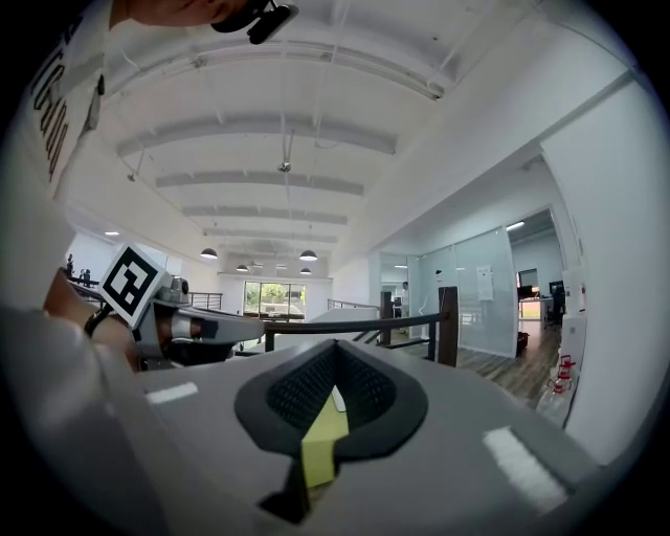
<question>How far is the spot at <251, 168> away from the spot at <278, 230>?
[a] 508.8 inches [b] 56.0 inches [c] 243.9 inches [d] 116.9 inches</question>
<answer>d</answer>
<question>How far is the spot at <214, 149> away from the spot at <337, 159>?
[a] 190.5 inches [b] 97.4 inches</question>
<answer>b</answer>
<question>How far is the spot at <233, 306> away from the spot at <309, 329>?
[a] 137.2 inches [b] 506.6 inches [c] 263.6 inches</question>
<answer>c</answer>
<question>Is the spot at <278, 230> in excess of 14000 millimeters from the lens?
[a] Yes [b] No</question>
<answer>b</answer>
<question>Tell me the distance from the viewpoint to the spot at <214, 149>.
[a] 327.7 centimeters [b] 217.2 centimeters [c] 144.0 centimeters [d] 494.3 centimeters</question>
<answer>b</answer>
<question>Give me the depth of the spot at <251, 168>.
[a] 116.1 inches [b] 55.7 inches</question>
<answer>a</answer>
